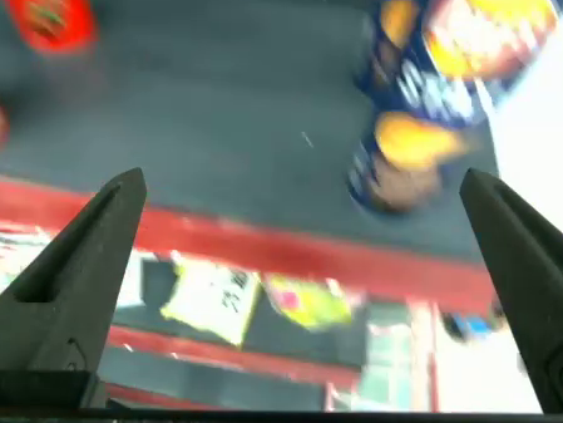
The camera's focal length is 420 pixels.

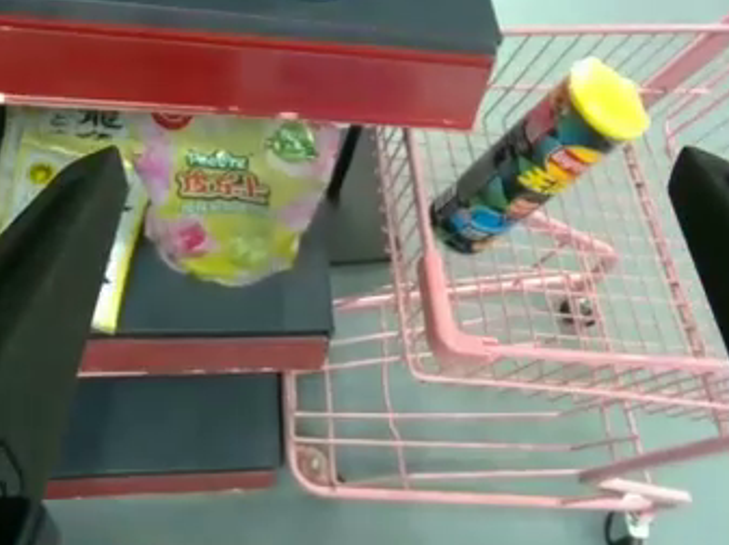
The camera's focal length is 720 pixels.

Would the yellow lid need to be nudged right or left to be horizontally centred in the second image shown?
left
